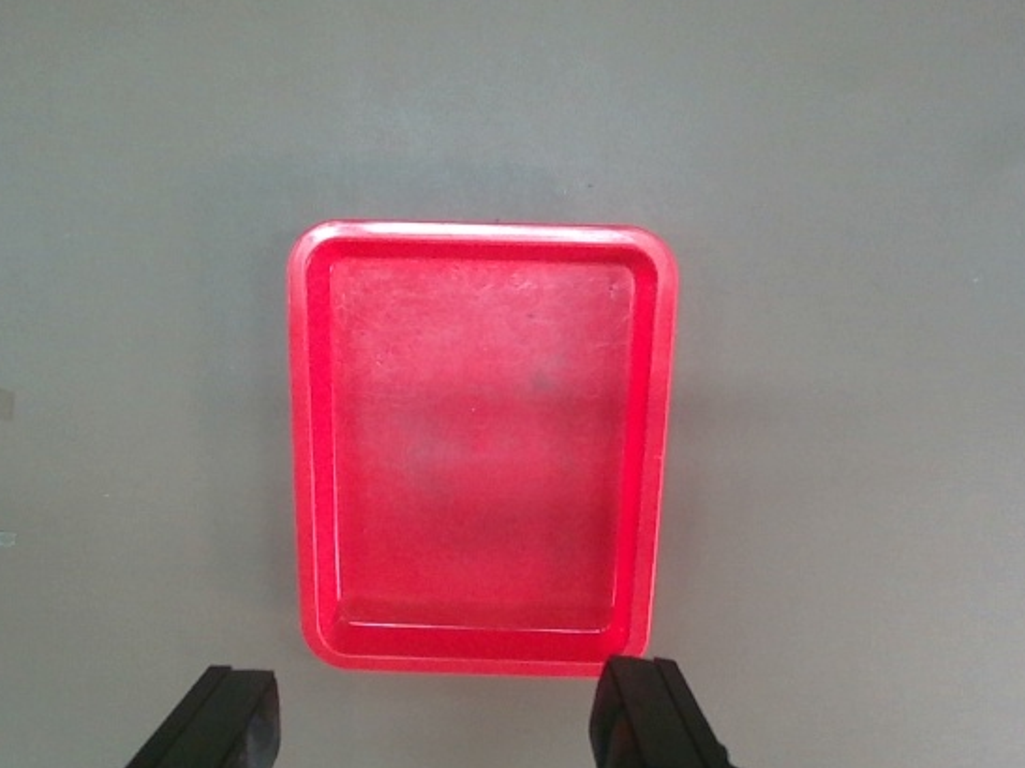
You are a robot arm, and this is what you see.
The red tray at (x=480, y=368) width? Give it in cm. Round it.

26

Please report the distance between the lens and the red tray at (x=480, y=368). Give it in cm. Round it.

53

